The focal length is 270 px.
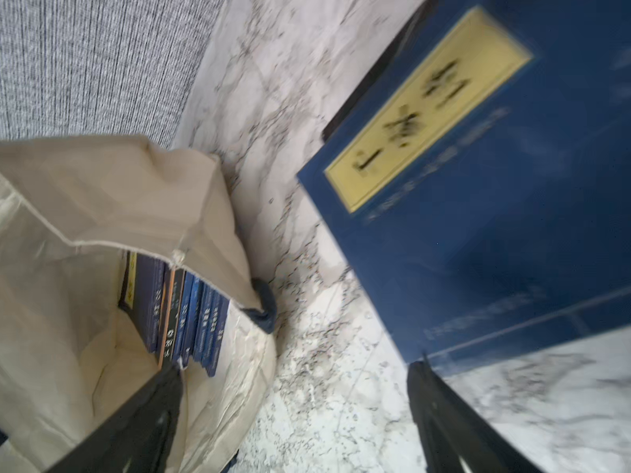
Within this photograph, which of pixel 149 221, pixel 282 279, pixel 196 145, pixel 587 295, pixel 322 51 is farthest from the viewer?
pixel 196 145

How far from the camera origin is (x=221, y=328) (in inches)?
13.48

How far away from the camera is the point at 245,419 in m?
0.263

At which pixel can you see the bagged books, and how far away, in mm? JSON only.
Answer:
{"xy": [181, 319], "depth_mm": 321}

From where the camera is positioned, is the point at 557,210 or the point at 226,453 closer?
the point at 557,210

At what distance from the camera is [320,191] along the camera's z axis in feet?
0.527

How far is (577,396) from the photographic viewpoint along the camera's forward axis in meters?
0.140

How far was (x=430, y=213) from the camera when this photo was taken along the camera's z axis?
0.120m

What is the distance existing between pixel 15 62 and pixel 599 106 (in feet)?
2.092

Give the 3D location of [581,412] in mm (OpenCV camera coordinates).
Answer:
(129, 80, 140)

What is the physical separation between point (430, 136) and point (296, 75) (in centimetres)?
20.0

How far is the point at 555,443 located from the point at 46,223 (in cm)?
30.9

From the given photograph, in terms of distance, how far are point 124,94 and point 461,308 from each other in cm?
60.0

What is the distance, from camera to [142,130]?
1.707ft

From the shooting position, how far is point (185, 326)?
330 mm

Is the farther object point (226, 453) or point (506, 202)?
point (226, 453)

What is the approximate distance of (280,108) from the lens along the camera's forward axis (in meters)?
0.286

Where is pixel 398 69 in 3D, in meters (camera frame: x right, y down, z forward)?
(0.039, -0.074, 0.127)
